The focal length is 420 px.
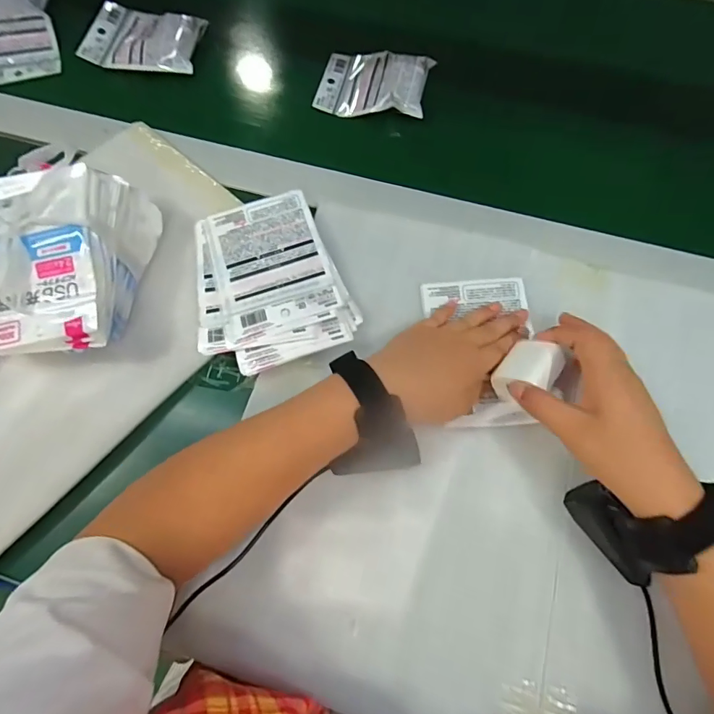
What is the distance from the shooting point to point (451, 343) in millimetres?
352

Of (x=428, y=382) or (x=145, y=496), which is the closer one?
(x=145, y=496)

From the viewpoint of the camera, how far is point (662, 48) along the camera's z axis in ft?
1.915

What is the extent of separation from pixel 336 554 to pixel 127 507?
0.514 ft

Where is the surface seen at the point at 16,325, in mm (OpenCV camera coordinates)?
(-275, -26, 337)

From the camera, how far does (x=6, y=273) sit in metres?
0.333

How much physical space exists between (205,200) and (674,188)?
0.742m

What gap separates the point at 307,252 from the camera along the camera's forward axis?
0.395 metres

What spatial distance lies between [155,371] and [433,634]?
31.2cm

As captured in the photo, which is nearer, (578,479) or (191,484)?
(191,484)

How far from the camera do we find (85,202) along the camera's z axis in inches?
13.65

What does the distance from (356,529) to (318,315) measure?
0.180 m

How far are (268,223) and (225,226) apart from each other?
0.042 meters

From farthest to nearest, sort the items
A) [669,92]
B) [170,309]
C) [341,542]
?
[669,92] → [170,309] → [341,542]

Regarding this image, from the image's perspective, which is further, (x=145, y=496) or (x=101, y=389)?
(x=101, y=389)

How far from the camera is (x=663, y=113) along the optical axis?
0.635 meters

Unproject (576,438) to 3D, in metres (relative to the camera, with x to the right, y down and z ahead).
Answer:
(0.149, 0.055, 0.290)

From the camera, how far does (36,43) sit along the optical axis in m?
0.519

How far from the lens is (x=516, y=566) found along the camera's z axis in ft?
1.091

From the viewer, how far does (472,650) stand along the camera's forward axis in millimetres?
314

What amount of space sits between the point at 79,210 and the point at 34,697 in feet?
1.068

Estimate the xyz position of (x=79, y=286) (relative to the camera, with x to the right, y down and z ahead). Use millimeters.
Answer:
(-226, -57, 340)

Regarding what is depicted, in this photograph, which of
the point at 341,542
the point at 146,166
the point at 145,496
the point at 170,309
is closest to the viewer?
the point at 145,496
